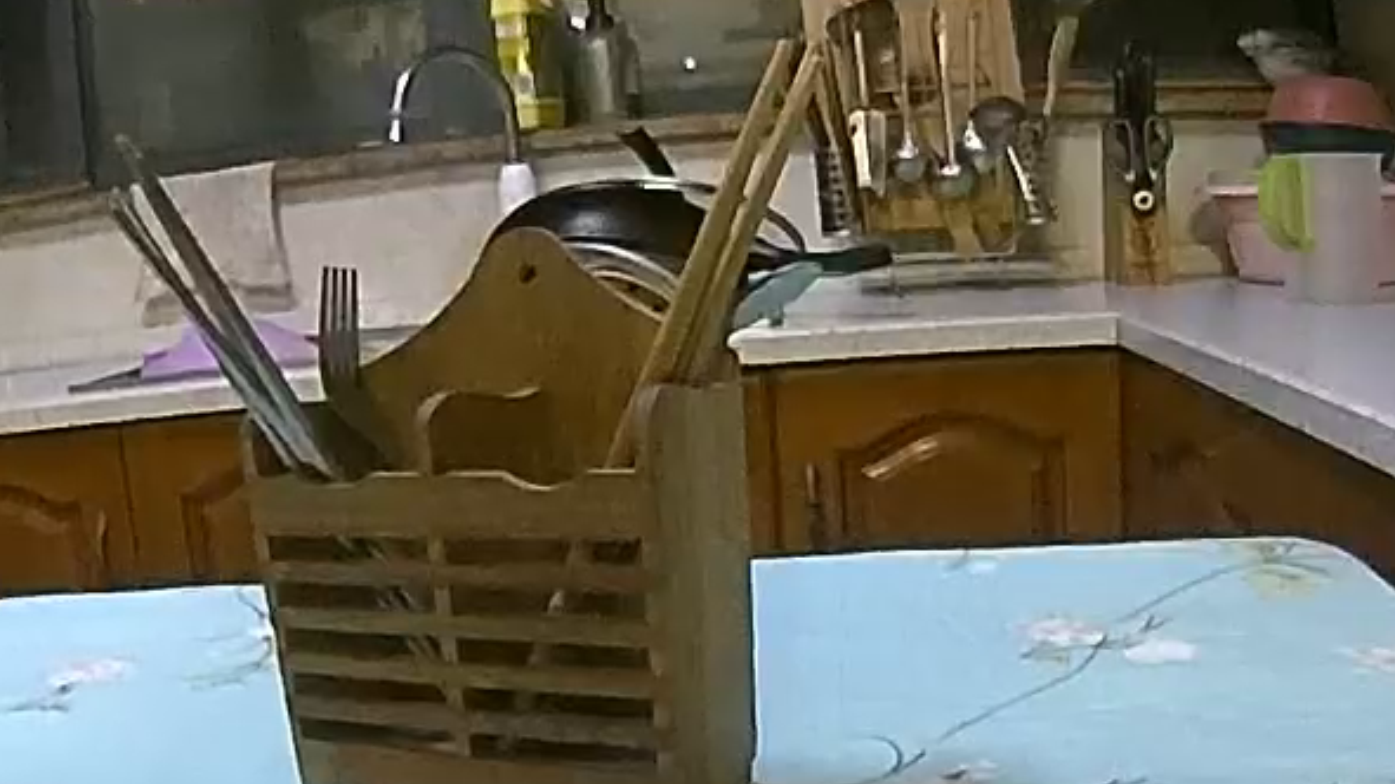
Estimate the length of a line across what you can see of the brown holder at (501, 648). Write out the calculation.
True size ≈ 14.8 cm
Edge pixels: (282, 673), (752, 607)
Apparent size = √((752 − 282)² + (673 − 607)²) = 475 px
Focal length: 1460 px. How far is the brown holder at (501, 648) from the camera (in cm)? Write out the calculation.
Depth = focal length × true size / apparent size = 1460 × 14.8 / 475 = 45.5 cm
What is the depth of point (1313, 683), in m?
0.463
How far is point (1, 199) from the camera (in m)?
2.259
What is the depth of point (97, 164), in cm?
224.3
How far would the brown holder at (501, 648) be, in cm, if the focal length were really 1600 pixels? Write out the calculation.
Depth = focal length × true size / apparent size = 1600 × 14.8 / 475 = 49.9 cm
